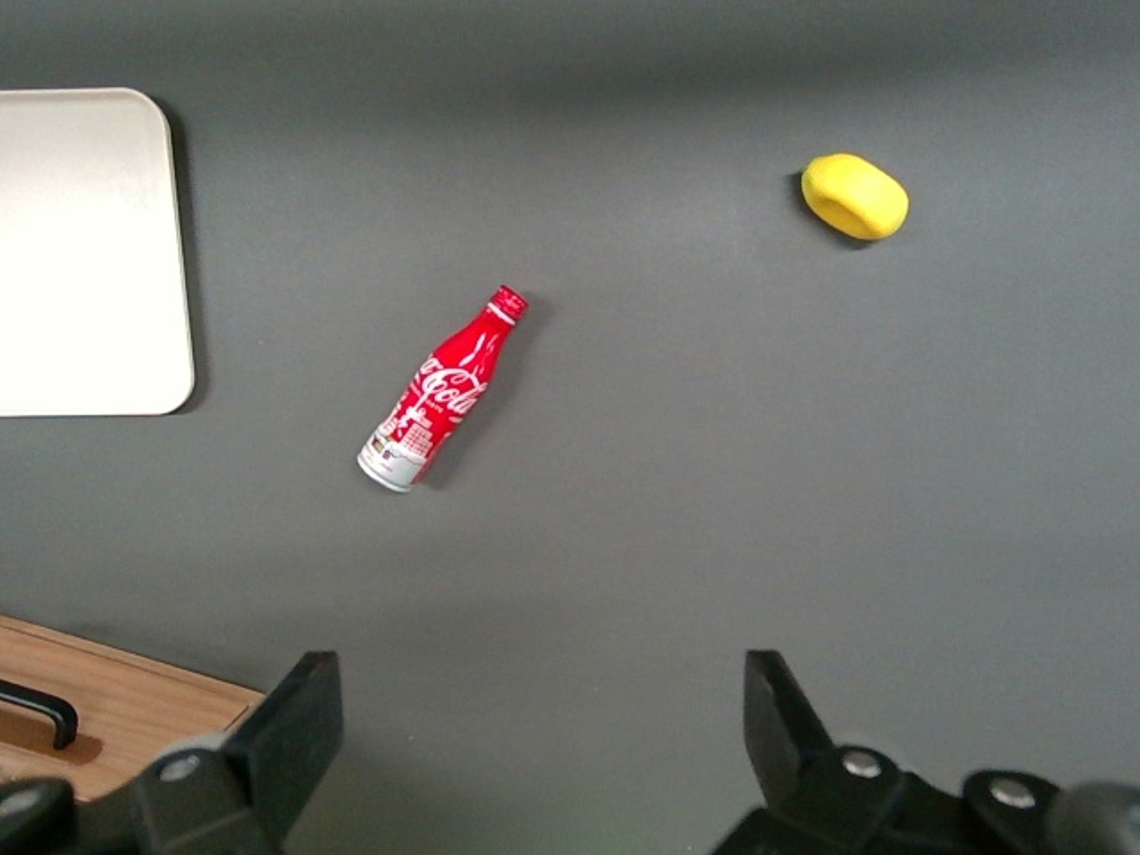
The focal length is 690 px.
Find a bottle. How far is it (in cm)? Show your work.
Location: (453, 378)
Edge pixels: (377, 482), (515, 292)
Span in the image = √((515 - 377)² + (482 - 292)²) = 235 px
Physical span ≈ 19.1 cm
Distance from the camera = focal length · physical span / span in the image = 690 · 19.1 / 235 = 56.1 cm
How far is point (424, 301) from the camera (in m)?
0.574
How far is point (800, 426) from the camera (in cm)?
57.8
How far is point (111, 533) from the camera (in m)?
0.605
